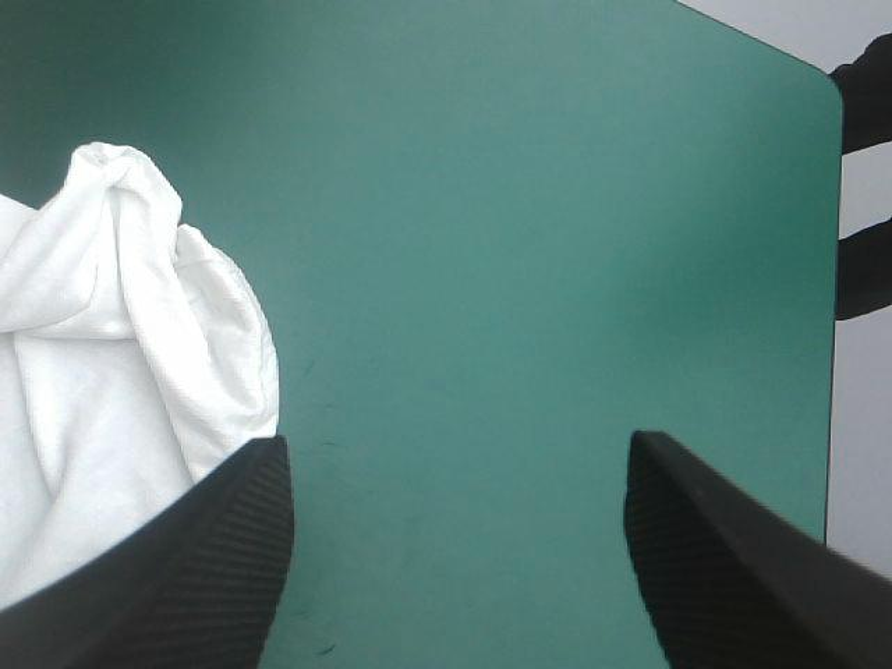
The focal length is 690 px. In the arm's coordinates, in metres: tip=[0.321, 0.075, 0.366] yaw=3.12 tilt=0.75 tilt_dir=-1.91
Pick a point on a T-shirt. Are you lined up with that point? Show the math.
T-shirt: at (127, 321)
Where the gripper would land if lowered straight down: (294, 525)
Error right in the image: about -0.097 m
Error up in the image: about 0.101 m
Image right, in the arm's axes = (cos(yaw), sin(yaw)) = (cos(3.12), sin(3.12)) = (-1.000, 0.022)
Image up, in the arm's axes = (-sin(yaw), cos(yaw)) = (-0.022, -1.000)
Move = error right * image right + error up * image up = -0.097 * (-1.000, 0.022) + 0.101 * (-0.022, -1.000) = (0.095, -0.103) m
Target = tip + move = (0.321, 0.075) + (0.095, -0.103) = (0.416, -0.028) m
Distance to move = sqrt(0.095^2 + (-0.103)^2) = 0.140 m
Lined up (within 0.02 m)? 0.140 >= 0.02, so no
